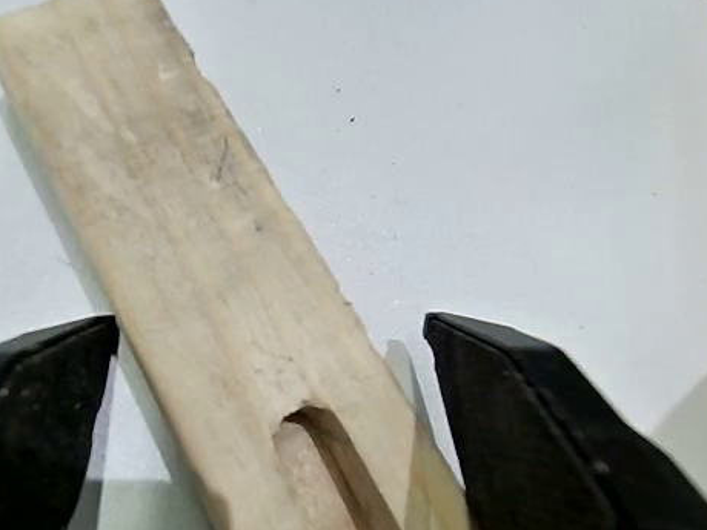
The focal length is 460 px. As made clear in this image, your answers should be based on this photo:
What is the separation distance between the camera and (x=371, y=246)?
11.9 cm

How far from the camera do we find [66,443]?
0.07 meters

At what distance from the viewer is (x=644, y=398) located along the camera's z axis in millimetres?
125

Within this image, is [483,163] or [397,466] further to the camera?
[483,163]

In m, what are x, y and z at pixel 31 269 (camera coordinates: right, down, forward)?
(-0.071, 0.001, 0.096)

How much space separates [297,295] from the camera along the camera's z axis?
8.8 centimetres

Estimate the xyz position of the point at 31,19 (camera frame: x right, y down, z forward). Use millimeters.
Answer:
(-68, -52, 97)

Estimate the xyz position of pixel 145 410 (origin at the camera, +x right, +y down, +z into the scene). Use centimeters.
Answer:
(-4.3, 3.0, 9.0)

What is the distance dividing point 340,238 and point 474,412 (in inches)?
2.09

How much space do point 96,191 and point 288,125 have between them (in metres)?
0.06

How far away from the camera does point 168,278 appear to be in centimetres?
8.3

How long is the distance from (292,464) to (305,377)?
0.052ft

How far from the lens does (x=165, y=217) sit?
8.8 cm

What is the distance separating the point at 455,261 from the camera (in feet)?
0.41

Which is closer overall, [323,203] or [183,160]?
[183,160]

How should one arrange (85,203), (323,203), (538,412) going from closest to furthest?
(538,412)
(85,203)
(323,203)

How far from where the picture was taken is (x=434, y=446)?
3.33 inches

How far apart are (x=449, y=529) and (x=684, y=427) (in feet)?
0.27

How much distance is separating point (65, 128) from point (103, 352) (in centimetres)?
4.5

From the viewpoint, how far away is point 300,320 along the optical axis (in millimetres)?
85

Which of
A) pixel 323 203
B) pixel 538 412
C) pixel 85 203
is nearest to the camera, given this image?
pixel 538 412

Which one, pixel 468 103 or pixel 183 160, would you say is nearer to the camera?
pixel 183 160

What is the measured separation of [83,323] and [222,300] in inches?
1.04
